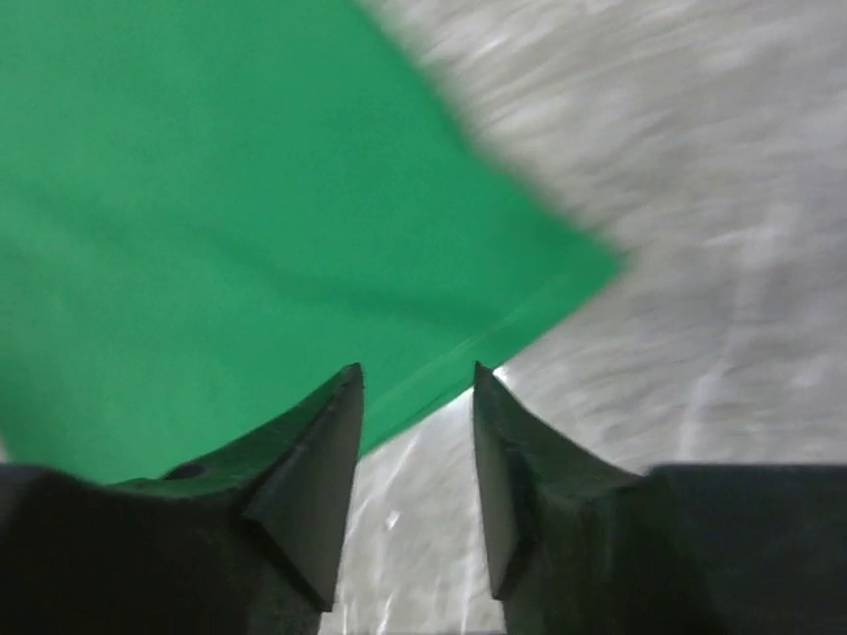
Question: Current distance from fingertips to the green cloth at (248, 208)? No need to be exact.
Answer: 16 cm.

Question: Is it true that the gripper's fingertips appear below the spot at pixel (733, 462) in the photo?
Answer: No.

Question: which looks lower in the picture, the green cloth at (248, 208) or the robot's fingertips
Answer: The robot's fingertips.

